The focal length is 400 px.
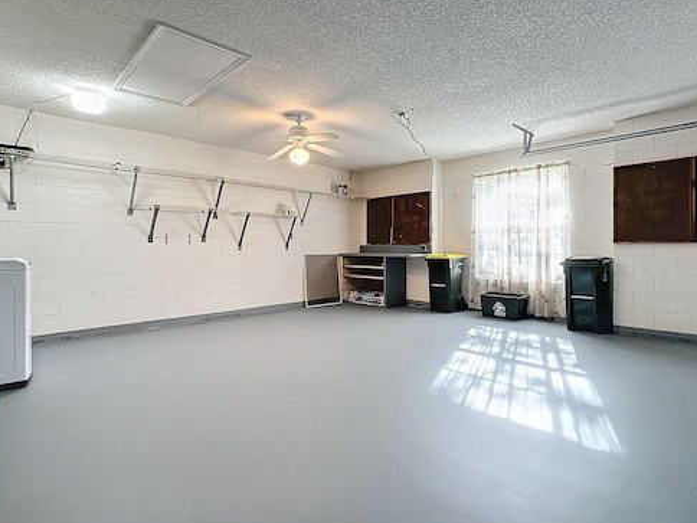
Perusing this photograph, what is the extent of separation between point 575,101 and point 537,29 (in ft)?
5.48

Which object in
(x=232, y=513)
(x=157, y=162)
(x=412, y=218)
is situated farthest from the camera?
(x=412, y=218)

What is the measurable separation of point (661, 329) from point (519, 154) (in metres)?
2.97

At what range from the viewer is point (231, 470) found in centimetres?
197

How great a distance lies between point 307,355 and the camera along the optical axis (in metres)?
3.98

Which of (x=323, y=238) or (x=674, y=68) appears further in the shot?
(x=323, y=238)

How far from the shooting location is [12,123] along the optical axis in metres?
4.47

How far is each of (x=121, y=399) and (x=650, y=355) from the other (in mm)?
4552

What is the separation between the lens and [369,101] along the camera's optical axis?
13.3 feet

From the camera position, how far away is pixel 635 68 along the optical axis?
3.09 m

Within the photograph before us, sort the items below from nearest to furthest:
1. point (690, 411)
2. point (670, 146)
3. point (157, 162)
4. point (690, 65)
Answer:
point (690, 411), point (690, 65), point (670, 146), point (157, 162)

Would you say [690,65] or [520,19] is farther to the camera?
[690,65]

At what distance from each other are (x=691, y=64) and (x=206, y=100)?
437 centimetres

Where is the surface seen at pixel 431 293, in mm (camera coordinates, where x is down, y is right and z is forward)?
(511, 1393, 6481)

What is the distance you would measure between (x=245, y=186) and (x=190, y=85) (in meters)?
2.76

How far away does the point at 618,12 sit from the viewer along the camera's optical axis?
2.33 meters

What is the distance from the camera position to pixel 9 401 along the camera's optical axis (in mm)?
2996

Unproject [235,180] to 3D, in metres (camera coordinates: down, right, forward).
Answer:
(-1.23, -1.67, 6.07)

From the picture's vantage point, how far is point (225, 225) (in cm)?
613

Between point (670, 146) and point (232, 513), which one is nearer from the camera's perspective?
point (232, 513)

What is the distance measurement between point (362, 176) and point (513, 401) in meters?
5.98

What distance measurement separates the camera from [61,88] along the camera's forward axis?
3866 mm

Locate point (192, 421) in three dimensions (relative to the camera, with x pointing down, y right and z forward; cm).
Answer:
(97, -94, 254)
